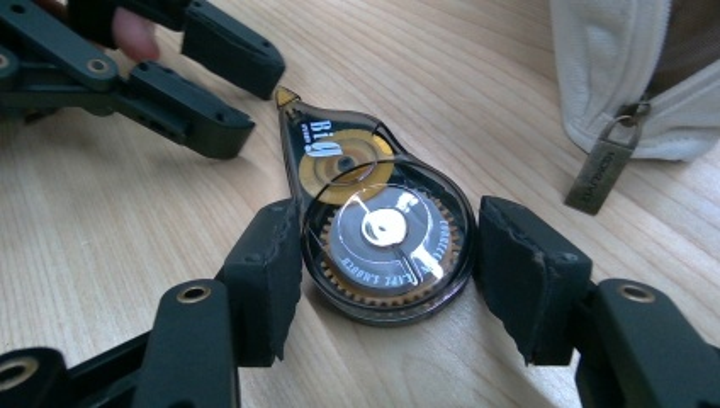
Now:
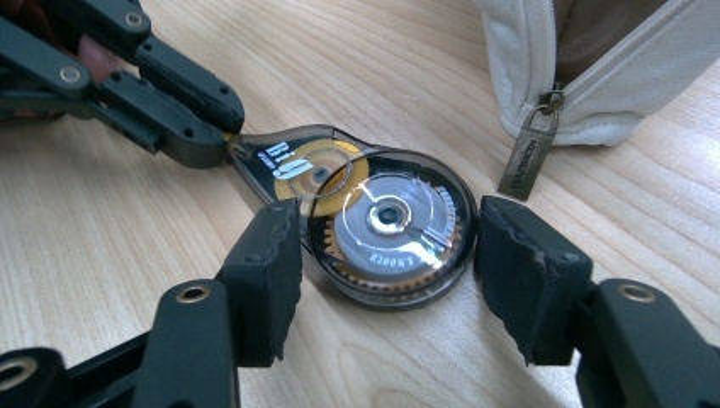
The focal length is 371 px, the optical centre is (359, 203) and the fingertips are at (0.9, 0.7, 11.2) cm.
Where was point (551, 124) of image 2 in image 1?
[632, 137]
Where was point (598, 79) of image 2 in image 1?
[694, 91]
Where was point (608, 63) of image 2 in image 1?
[712, 75]
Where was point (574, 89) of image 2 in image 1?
[664, 101]
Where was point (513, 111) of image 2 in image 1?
[585, 120]
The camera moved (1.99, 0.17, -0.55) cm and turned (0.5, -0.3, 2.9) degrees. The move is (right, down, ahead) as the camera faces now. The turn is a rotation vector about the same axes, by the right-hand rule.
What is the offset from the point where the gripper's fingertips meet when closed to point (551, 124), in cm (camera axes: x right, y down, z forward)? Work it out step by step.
Match in image 1: (632, 137)
Lens distortion: small
With the camera's turn undone = (632, 137) rotated by (-0.5, 0.3, -2.9) degrees = (631, 126)
Disparity in x = 631 - 551 = 80 px
Pixels from centre = 631 - 359 = 272 px
Depth = (focal length * move right - pixels from centre * move ahead) / disparity = (371 * 1.99 - 272 * (-0.55)) / 80 = (738.29 - (-149.6)) / 80 = 887.89 / 80 = 11.1 cm
Right of the camera = (x - centre x) * depth / focal length = (551 - 359) * 11.1 / 371 = 5.7 cm
Down from the camera = (y - centre y) * depth / focal length = (124 - 203) * 11.1 / 371 = -2.4 cm
Offset = (right, down, depth) - fingertips = (5.7, -2.4, 11.1) - (0.9, 0.7, 11.2) = (4.8, -3.1, -0.1) cm
If I closed now, would that point be between the fingertips? no
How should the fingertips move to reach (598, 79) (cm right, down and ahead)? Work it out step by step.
Match in image 1: (694, 91)
Lens distortion: small
With the camera's turn undone = (694, 91) rotated by (-0.5, 0.3, -2.9) degrees = (691, 77)
Disparity in x = 691 - 598 = 93 px
Pixels from centre = 691 - 359 = 332 px
Depth = (focal length * move right - pixels from centre * move ahead) / disparity = (371 * 1.99 - 332 * (-0.55)) / 93 = (738.29 - (-182.6)) / 93 = 920.89 / 93 = 9.9 cm
Right of the camera ≈ 6.5 cm
Down from the camera ≈ -3.4 cm
Offset = (right, down, depth) - fingertips = (6.5, -3.4, 9.9) - (0.9, 0.7, 11.2) = (5.6, -4.1, -1.3) cm
If I closed now, would that point be between the fingertips? no
